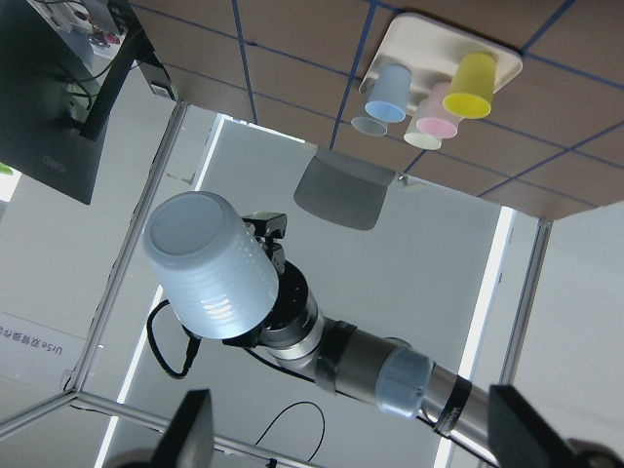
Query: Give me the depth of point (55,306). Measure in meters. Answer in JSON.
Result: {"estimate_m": 2.425}
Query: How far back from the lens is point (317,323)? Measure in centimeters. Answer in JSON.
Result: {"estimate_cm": 53.2}
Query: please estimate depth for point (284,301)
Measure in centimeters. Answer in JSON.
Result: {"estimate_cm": 46.5}
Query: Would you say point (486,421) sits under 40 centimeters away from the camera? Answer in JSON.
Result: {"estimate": false}
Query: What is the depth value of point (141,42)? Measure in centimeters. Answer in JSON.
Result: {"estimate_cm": 111.4}
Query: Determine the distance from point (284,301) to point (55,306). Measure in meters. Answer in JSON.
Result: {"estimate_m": 2.405}
